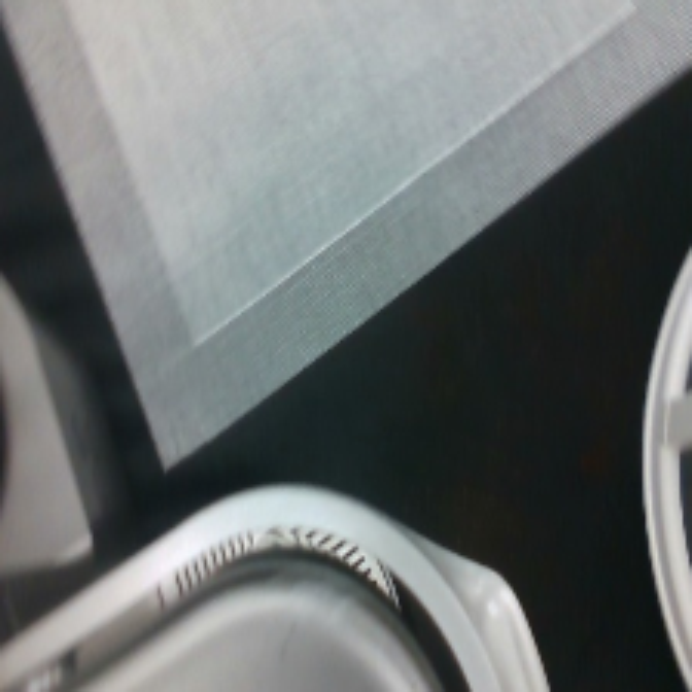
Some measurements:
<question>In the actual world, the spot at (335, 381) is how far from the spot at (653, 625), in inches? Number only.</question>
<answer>9.1</answer>
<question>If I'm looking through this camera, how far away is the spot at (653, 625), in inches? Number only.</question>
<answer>19.6</answer>
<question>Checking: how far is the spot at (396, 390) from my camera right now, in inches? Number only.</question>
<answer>19.8</answer>
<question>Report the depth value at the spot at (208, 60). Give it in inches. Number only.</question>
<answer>20.5</answer>
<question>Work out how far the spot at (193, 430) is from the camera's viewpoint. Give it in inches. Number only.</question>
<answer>19.3</answer>
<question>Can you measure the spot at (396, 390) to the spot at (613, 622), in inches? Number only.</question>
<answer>6.7</answer>
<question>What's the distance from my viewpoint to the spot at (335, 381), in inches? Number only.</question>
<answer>19.7</answer>
